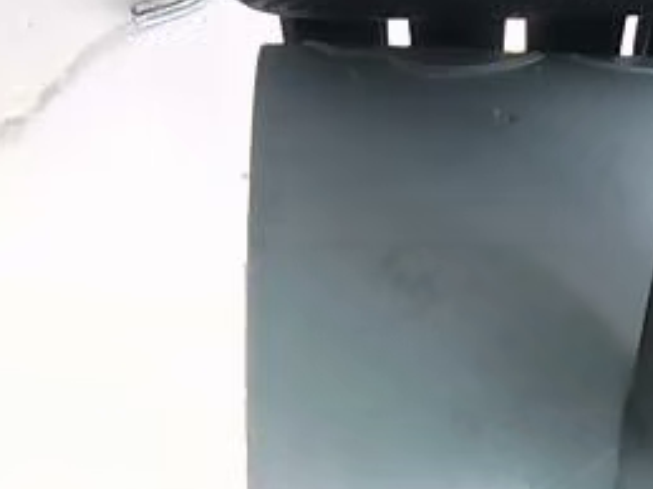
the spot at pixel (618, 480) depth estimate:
3 inches
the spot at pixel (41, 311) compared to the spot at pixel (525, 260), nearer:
the spot at pixel (525, 260)
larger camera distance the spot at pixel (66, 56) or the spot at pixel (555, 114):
the spot at pixel (66, 56)
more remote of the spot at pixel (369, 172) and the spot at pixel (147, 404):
the spot at pixel (147, 404)
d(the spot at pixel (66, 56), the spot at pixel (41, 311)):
9 inches
